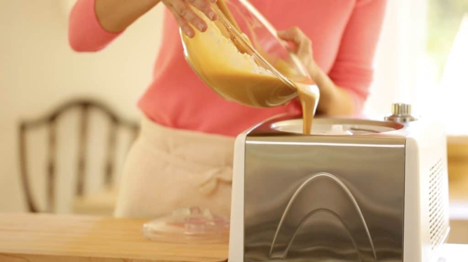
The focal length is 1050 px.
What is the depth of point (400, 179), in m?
1.62
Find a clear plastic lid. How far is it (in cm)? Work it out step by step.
Position in the image: (188, 227)
Edges: (142, 228), (229, 226)
Apparent size = sqrt((229 - 142)^2 + (228 - 226)^2) = 87 px
Physical size: about 15.0 cm
Distance from the camera = focal length * physical size / apparent size = 1050 * 15.0 / 87 = 181.0 cm
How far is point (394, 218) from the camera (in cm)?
162.7
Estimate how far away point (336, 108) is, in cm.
211.5
